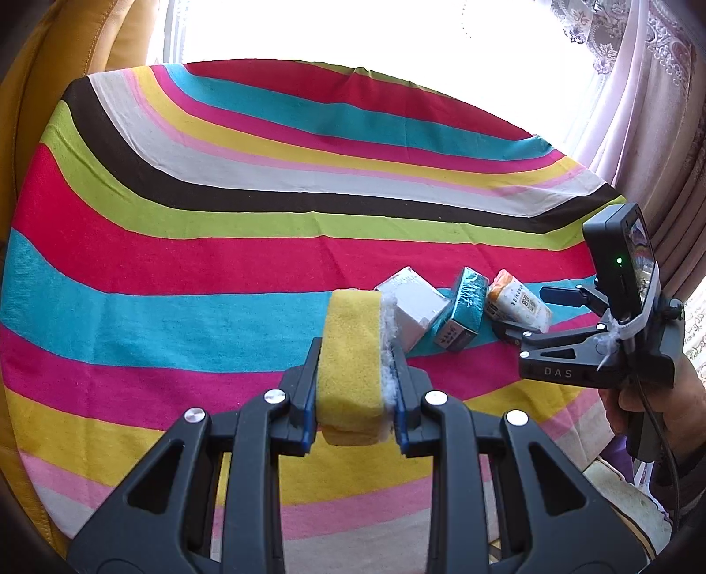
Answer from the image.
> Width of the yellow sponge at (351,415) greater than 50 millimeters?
No.
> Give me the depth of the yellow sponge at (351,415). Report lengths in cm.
Close to 8.2 centimeters.
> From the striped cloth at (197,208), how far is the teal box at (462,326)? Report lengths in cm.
Close to 27.1 centimeters.
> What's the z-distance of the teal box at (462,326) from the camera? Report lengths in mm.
Its depth is about 182 millimeters.
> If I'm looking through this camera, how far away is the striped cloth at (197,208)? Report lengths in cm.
I'd estimate 24.4 centimeters.
